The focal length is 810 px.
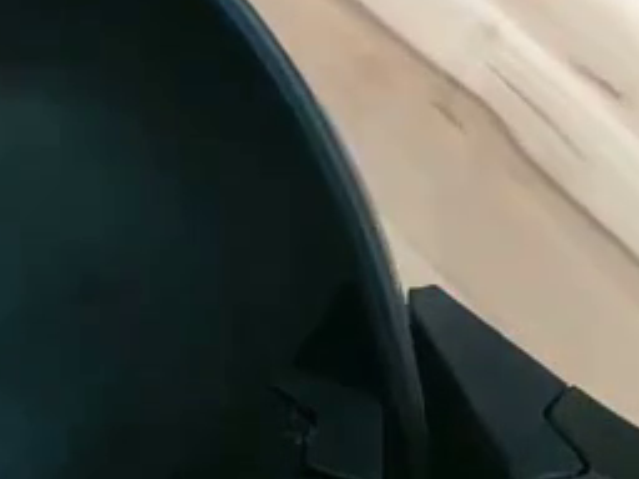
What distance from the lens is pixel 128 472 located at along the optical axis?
0.452 ft

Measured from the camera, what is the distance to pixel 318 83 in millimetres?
314

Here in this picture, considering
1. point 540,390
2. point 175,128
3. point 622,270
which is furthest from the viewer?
point 622,270

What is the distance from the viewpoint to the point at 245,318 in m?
0.12

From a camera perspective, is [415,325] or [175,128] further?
[175,128]

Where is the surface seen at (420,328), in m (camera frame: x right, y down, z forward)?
(0.011, 0.010, 0.090)

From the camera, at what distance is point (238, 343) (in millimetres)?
126

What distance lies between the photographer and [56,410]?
5.60 inches

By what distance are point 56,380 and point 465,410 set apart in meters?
0.09

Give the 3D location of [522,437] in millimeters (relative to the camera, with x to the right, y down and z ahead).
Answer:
(16, 16, 66)

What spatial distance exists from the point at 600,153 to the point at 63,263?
217 mm

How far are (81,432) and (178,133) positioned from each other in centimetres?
5.6

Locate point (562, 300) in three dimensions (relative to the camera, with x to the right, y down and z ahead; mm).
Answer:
(86, 21, 289)

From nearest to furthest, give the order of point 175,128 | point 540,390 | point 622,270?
point 540,390 < point 175,128 < point 622,270

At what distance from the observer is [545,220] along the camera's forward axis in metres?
0.29

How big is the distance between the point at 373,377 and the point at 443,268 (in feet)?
0.73

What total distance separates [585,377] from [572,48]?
0.398 feet

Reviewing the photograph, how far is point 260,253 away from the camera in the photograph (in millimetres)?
119

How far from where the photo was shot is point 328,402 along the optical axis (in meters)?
0.07

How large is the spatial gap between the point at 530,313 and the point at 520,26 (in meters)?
0.11

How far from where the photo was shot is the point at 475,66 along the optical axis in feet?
1.00

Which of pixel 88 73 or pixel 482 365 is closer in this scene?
pixel 482 365

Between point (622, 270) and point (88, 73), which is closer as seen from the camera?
point (88, 73)
